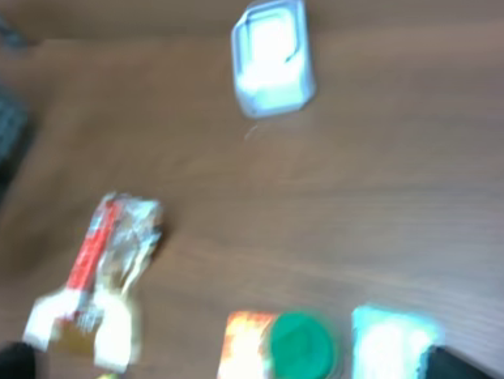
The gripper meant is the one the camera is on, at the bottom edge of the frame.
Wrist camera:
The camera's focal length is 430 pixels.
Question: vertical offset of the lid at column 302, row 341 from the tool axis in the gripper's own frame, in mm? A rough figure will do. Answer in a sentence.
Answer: The gripper's vertical error to the lid at column 302, row 341, expressed in its own frame, is 189 mm down.

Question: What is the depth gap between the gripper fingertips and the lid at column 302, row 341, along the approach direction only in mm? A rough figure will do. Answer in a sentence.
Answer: The axial distance from the jaws to the lid at column 302, row 341 is 220 mm.

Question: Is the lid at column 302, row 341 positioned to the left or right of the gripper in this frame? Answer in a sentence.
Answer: From the hand's current position, the lid at column 302, row 341 is to the right.

